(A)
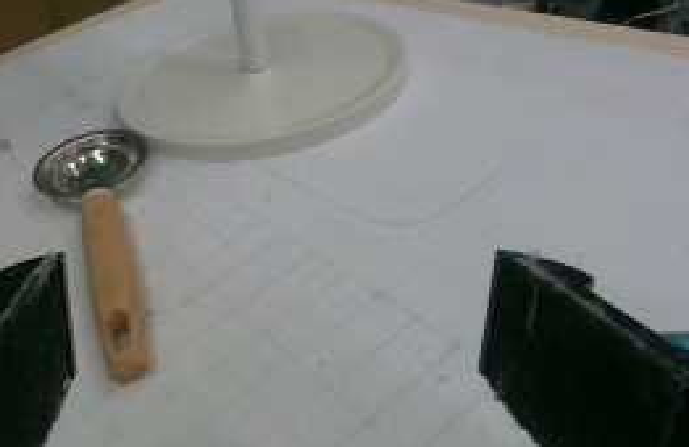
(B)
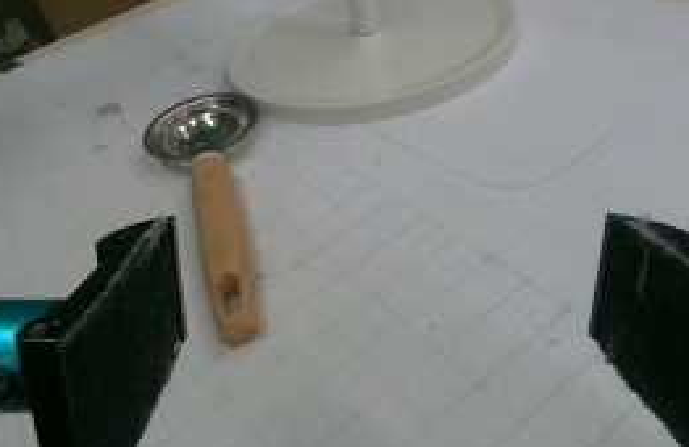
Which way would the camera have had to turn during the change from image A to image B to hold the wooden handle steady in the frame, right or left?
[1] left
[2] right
[2]
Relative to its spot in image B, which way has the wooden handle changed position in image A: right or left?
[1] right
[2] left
[2]
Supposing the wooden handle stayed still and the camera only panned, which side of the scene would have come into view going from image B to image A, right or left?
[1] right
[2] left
[1]
